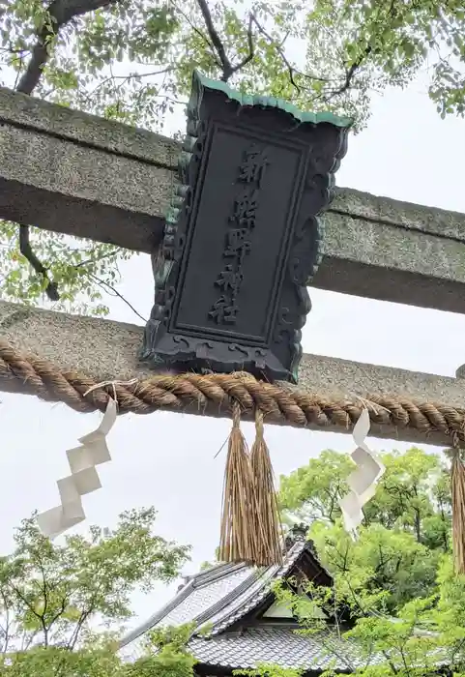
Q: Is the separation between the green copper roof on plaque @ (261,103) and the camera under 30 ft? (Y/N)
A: Y
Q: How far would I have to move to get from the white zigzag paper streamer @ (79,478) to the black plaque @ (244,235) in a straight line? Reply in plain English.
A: Close to 3.7 ft.
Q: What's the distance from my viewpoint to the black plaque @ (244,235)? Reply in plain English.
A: It's about 12.0 ft away.
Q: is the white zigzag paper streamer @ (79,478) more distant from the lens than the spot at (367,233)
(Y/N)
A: N
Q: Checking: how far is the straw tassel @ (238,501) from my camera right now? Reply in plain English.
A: The depth is 10.6 ft.
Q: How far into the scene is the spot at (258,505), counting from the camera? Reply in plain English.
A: It's 10.6 ft away.
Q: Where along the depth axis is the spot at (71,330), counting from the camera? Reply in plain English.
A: 11.6 ft or so.
